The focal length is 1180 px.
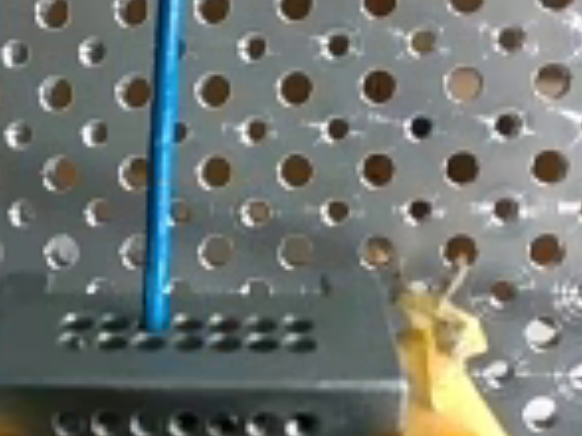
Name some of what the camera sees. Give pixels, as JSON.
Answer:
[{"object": "blue cable", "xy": [176, 57]}]

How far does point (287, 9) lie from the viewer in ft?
0.966

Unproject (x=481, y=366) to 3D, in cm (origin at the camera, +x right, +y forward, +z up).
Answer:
(4.7, 29.6, -3.7)

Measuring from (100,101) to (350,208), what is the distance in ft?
0.222

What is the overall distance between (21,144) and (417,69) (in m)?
0.100

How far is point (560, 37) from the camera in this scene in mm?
287

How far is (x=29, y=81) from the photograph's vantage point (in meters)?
0.296

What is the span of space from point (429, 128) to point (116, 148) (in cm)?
7.7

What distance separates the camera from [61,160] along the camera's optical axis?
299 mm

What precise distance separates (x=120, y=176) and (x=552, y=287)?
109 mm

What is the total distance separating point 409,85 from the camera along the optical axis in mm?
290

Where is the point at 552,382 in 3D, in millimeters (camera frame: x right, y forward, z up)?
(64, 295, -40)

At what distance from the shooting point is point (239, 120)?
0.963 ft

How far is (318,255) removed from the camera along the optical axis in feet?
0.972

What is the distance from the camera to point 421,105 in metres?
0.291
